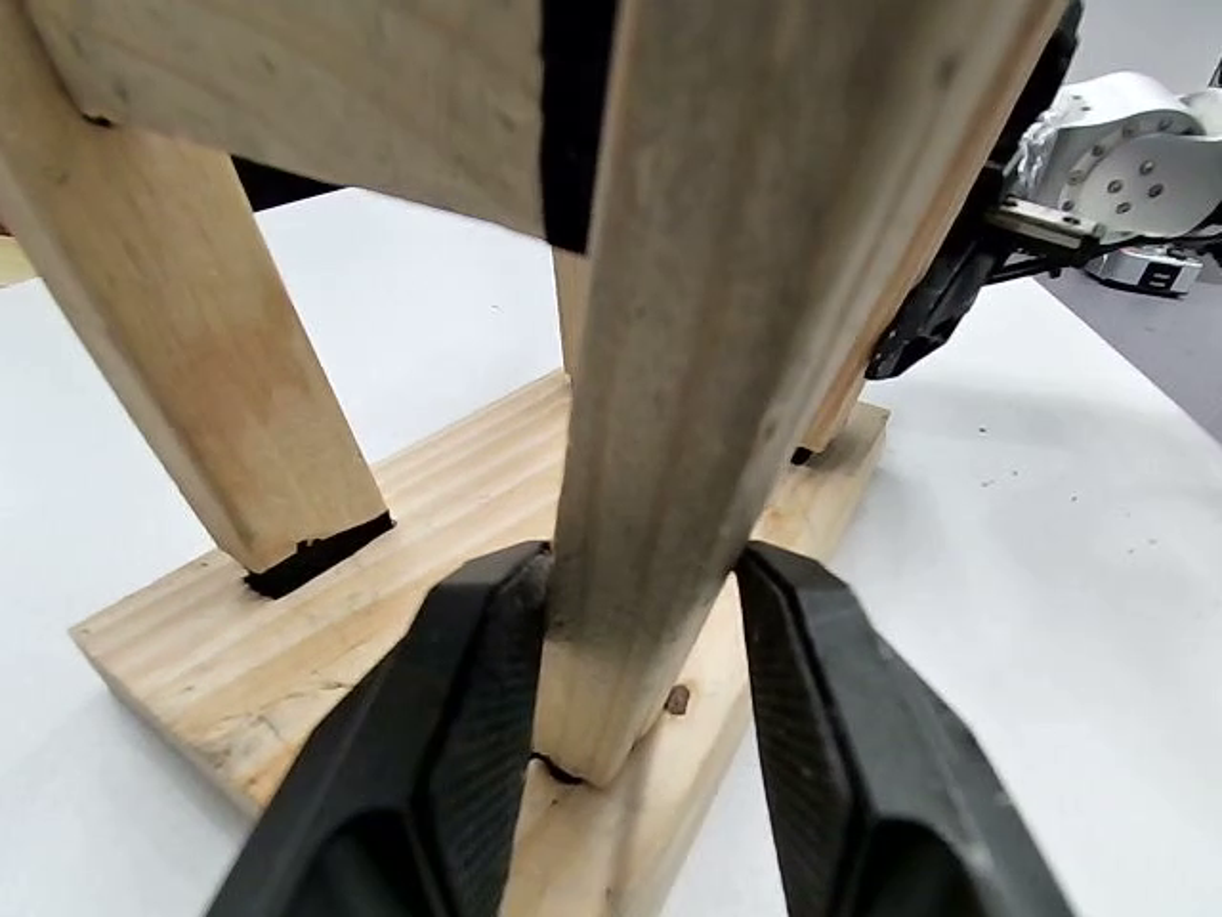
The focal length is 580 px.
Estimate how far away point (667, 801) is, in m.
0.124
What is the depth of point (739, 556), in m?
0.085
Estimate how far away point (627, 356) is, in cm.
6.0
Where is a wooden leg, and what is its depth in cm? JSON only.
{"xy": [134, 220], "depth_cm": 10.0}
